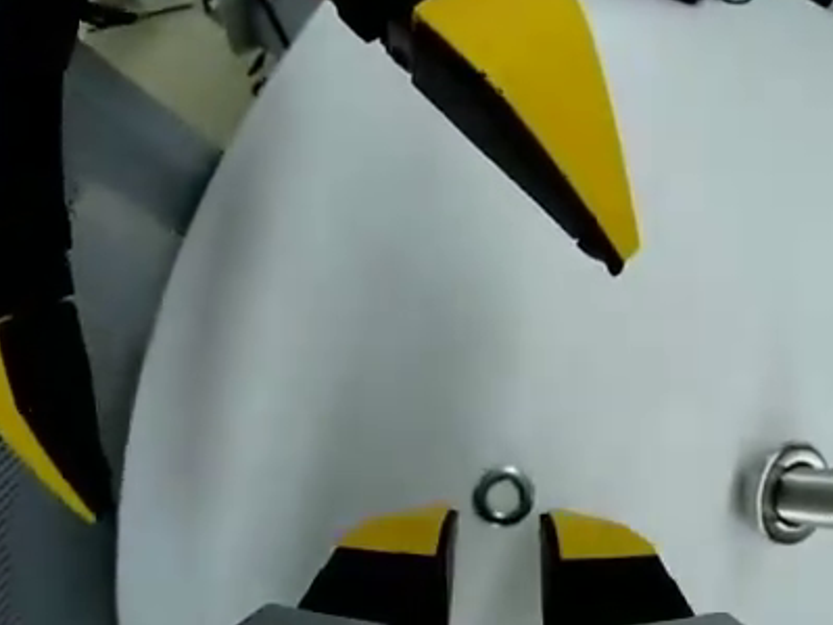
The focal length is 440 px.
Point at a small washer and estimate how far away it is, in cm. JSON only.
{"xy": [497, 477], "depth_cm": 13.3}
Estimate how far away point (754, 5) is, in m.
0.210
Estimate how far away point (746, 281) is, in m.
0.152
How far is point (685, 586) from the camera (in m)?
0.121
